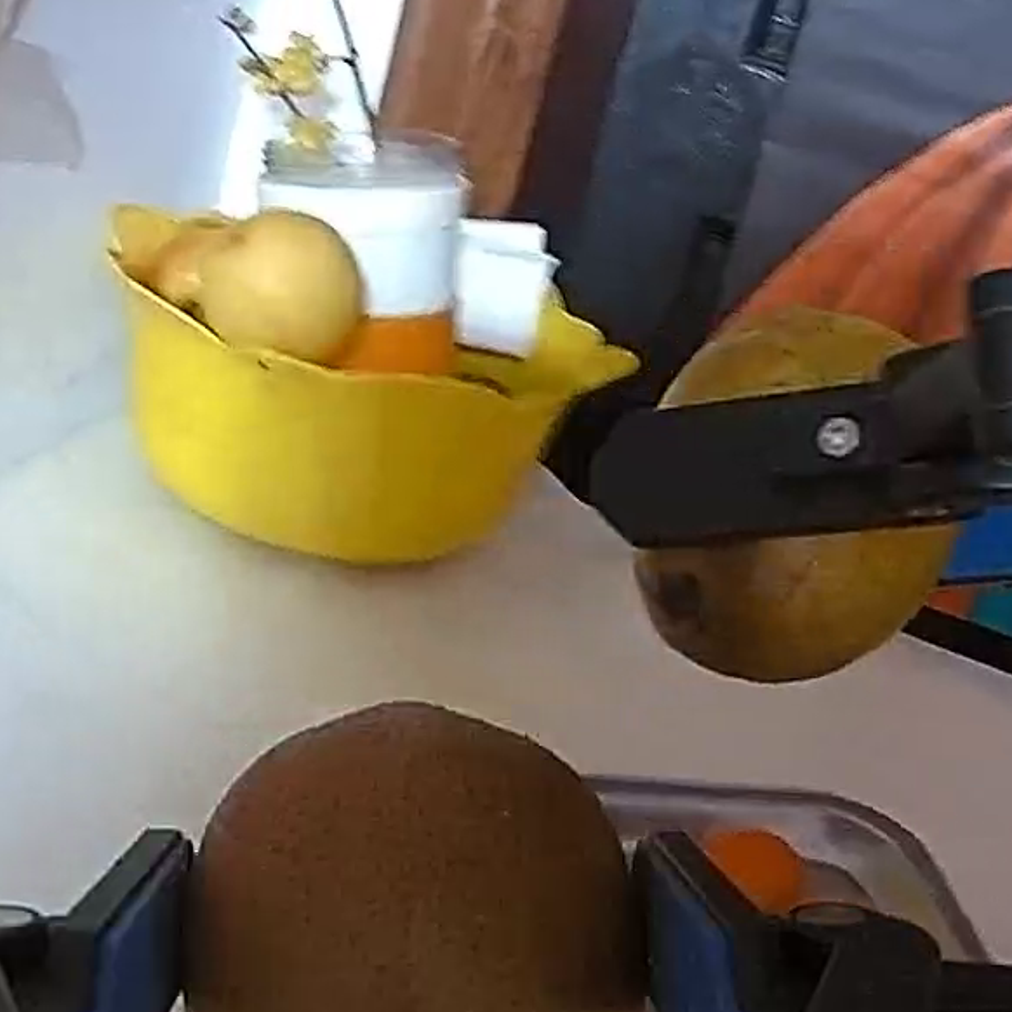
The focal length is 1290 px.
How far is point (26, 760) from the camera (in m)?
0.367
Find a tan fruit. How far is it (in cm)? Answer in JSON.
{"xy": [279, 286], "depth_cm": 42.6}
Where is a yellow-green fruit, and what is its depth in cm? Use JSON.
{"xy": [800, 607], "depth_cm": 17.6}
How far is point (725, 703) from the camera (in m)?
0.497
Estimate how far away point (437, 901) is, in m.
0.121
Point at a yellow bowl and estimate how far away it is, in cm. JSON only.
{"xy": [357, 466], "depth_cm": 47.2}
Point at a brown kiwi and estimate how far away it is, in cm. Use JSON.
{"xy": [414, 922], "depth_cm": 12.0}
